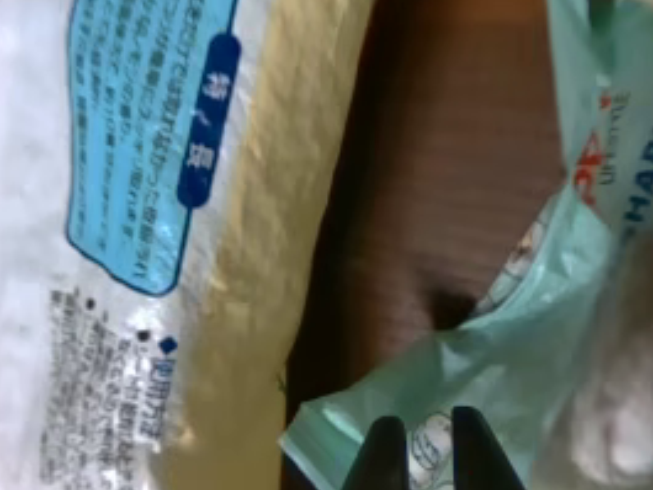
Q1. For this image, determine the depth of the spot at <269, 72>. Answer in inches. Tell me briefly.
A1. I'd estimate 4.8 inches.

Q2. At what distance from the camera does the spot at <72, 131> appear? Answer in inches. Tell me briefly.
A2. Approximately 5.5 inches.

Q3. Say how far the spot at <158, 45> is from the spot at <72, 131>. Answer in inches. Tell me briefly.
A3. Close to 1.0 inches.

Q4. what's the real distance the spot at <269, 72> to the spot at <577, 52>
Answer in inches. Tell me briefly.
A4. About 1.8 inches apart.

Q5. distance camera the spot at <28, 146>
Answer in inches. Tell me briefly.
A5. I'd say 5.8 inches.

